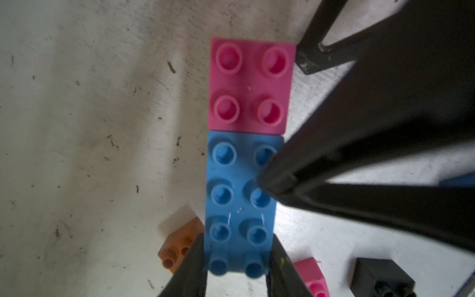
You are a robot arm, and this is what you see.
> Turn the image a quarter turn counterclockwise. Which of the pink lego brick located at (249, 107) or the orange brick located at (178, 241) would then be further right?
The orange brick.
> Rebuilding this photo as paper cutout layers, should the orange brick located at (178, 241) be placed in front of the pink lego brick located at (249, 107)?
No.
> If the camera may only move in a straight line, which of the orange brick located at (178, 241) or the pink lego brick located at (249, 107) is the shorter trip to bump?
The pink lego brick.
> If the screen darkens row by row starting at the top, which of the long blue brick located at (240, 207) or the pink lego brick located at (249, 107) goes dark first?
The pink lego brick.
